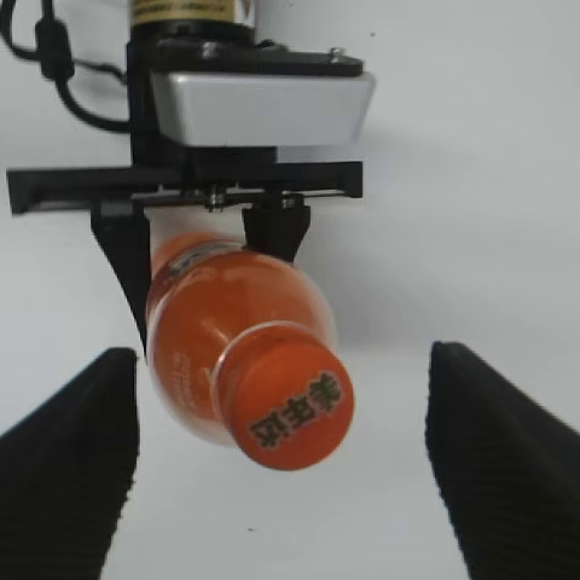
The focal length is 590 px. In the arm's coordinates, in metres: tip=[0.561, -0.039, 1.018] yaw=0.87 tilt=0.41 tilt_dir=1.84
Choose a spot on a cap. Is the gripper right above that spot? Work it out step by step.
Cap: at (288, 410)
Where the gripper would land: (281, 383)
Error right in the image ~ 0.002 m
Error up in the image ~ -0.007 m
Image right, in the arm's axes = (cos(yaw), sin(yaw)) = (cos(0.87), sin(0.87)) = (0.645, 0.764)
Image up, in the arm's axes = (-sin(yaw), cos(yaw)) = (-0.764, 0.645)
Move = error right * image right + error up * image up = 0.002 * (0.645, 0.764) + (-0.007) * (-0.764, 0.645) = (0.007, -0.003) m
Goal = tip + move = (0.561, -0.039) + (0.007, -0.003) = (0.568, -0.042) m
Length of the move = sqrt(0.007**2 + (-0.003)**2) = 0.008 m
Lined up (within 0.02 m)? 0.008 < 0.02, so yes
